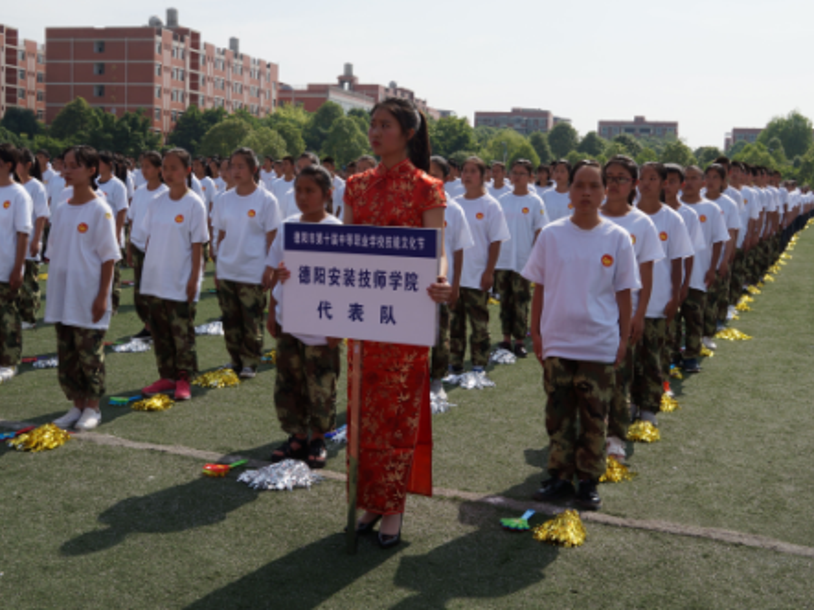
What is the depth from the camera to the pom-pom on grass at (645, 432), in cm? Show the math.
Edges: (627, 431), (660, 435)
Physical size across the line of sight: about 25.5 cm
Size in pixels = sqrt((660 - 627)^2 + (435 - 431)^2) = 33 px
Focal length: about 810 px
Depth = focal length * physical size / size in pixels = 810 * 25.5 / 33 = 625.9 cm
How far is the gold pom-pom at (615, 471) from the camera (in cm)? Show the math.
Edges: (602, 474), (635, 474)
Physical size across the line of sight: about 21.3 cm
Size in pixels = 635 - 602 = 33 px
Depth = focal length * physical size / size in pixels = 810 * 21.3 / 33 = 522.8 cm
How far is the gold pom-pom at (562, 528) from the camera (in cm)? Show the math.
Edges: (532, 530), (585, 530)
Physical size across the line of sight: about 28.3 cm
Size in pixels = 585 - 532 = 53 px
Depth = focal length * physical size / size in pixels = 810 * 28.3 / 53 = 432.5 cm
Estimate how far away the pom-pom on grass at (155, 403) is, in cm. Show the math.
Edges: (131, 404), (174, 401)
Physical size across the line of sight: about 35.4 cm
Size in pixels = sqrt((174 - 131)^2 + (404 - 401)^2) = 43 px
Depth = focal length * physical size / size in pixels = 810 * 35.4 / 43 = 666.8 cm
